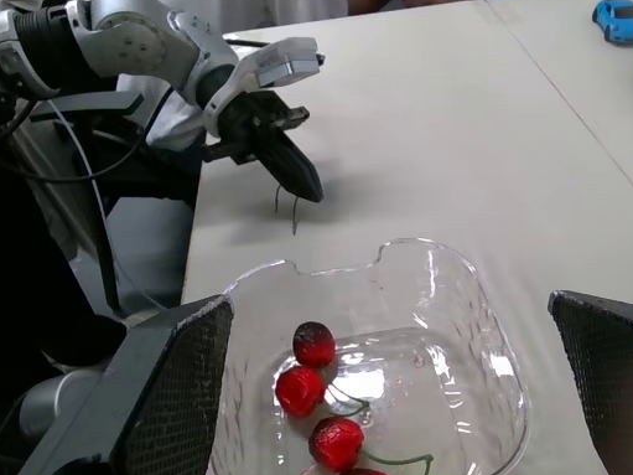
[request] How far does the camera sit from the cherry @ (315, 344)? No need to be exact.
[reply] 12 in
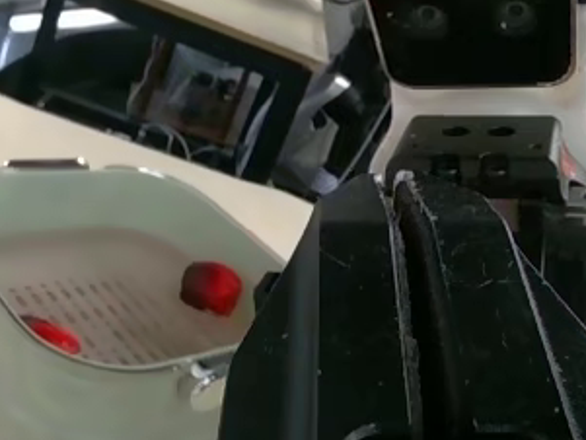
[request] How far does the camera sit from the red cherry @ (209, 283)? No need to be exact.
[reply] 16 in
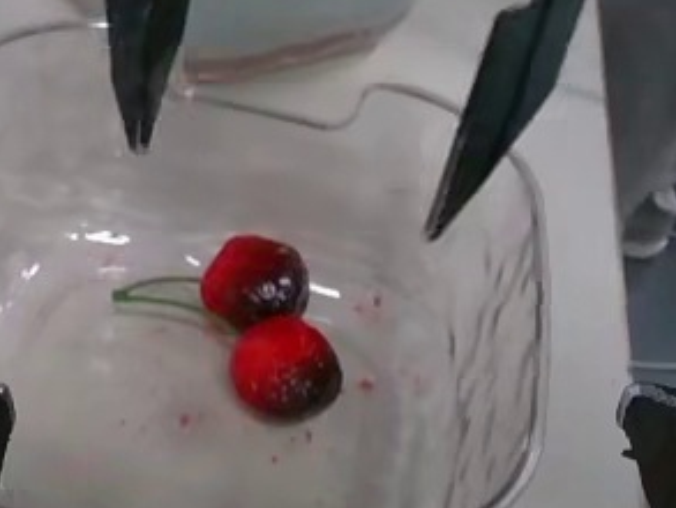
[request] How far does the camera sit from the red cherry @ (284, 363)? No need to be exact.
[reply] 10 in
